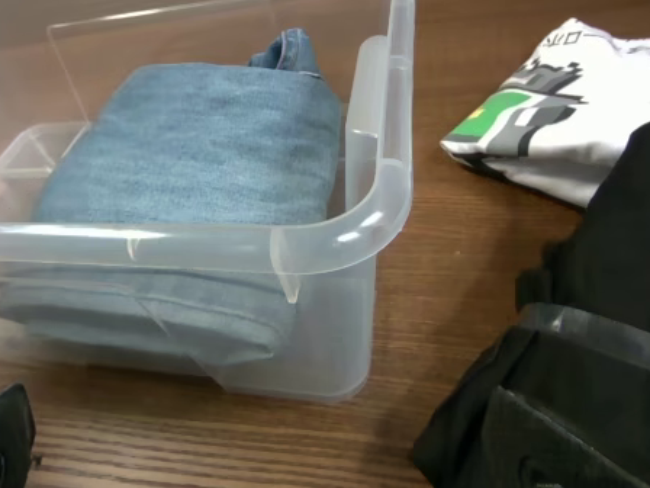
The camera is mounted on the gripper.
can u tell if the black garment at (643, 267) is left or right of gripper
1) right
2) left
1
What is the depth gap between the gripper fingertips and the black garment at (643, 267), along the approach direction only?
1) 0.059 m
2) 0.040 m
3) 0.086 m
3
